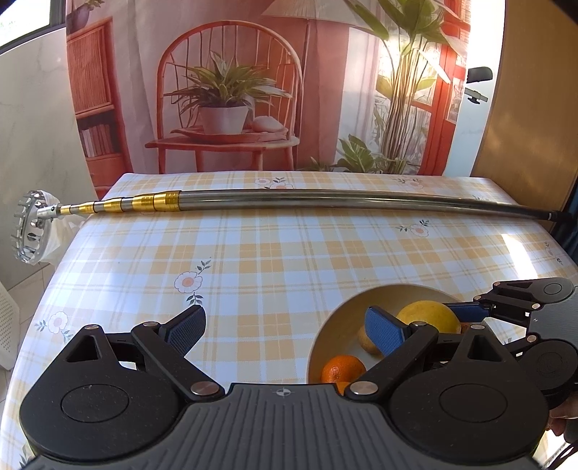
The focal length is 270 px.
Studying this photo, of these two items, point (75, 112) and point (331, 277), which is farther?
point (75, 112)

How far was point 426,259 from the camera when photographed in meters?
0.318

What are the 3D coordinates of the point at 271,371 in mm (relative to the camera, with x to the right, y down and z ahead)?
(-10, 105, 206)

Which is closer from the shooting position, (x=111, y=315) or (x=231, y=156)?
(x=111, y=315)

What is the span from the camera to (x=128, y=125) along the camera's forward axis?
2.189ft

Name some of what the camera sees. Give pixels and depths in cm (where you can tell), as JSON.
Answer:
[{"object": "long metal pole", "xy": [325, 203], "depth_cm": 37.9}, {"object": "bowl", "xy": [327, 346], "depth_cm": 20.4}, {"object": "checked tablecloth", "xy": [274, 260], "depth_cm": 30.7}, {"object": "lemon", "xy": [428, 316]}]

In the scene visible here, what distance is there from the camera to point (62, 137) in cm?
74.6

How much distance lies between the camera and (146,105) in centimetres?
63.8

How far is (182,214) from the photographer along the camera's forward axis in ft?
1.205

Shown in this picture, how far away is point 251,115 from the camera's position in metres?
0.688

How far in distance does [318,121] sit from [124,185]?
0.535 m

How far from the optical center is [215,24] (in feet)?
1.655

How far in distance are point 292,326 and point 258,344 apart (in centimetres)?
3.6

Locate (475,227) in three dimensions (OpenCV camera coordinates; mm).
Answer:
(328, -28, 378)

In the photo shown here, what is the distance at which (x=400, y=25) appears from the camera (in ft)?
1.621

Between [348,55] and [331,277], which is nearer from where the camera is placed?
[331,277]

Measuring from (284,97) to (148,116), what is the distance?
39.9cm

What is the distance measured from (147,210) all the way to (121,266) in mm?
112
